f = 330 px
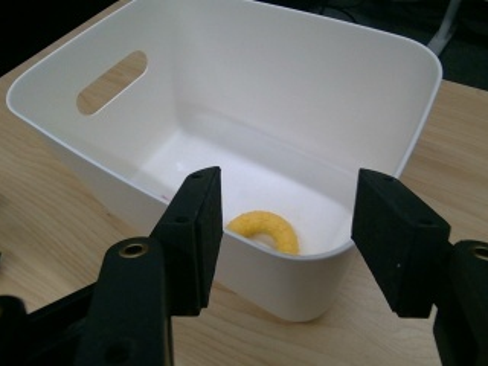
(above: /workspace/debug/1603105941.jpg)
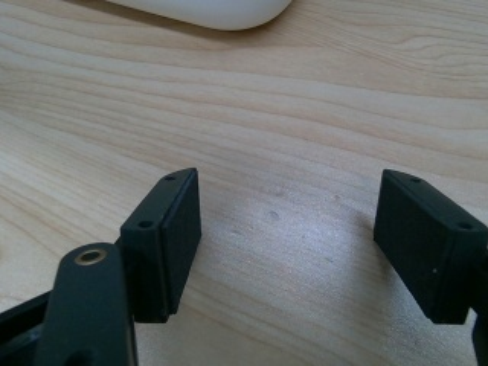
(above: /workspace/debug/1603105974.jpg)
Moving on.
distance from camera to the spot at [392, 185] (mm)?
84
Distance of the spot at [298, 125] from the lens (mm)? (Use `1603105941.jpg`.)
338
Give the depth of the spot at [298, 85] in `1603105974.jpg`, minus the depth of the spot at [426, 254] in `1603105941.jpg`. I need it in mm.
66
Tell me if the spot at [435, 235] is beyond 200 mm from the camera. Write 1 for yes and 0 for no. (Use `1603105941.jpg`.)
0
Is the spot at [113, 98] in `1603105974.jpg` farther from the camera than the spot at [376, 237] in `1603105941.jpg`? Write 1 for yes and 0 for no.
1
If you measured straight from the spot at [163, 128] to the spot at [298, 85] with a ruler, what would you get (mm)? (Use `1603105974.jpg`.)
58
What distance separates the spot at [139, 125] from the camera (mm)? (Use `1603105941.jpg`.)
353
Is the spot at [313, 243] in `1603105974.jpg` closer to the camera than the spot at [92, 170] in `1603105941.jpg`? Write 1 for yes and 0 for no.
1
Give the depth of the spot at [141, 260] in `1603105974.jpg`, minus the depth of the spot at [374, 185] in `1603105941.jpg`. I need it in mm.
-22
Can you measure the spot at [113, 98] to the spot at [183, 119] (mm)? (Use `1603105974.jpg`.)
32
